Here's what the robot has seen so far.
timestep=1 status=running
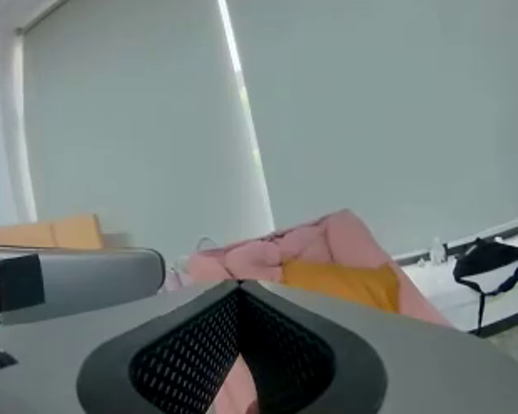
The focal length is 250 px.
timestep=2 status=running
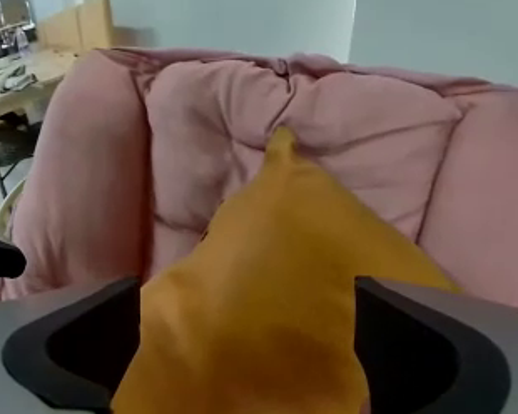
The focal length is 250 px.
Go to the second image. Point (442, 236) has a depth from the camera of 25.4 cm.
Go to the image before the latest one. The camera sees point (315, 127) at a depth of 109.6 cm.
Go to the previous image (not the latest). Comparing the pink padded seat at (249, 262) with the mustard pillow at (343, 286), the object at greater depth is the pink padded seat.
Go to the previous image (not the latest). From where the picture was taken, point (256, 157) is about 118.2 cm away.
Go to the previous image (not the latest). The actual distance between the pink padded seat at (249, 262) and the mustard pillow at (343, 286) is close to 30.3 cm.
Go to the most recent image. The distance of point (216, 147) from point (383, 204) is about 19.9 cm.
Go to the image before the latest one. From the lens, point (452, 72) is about 91.8 cm away.
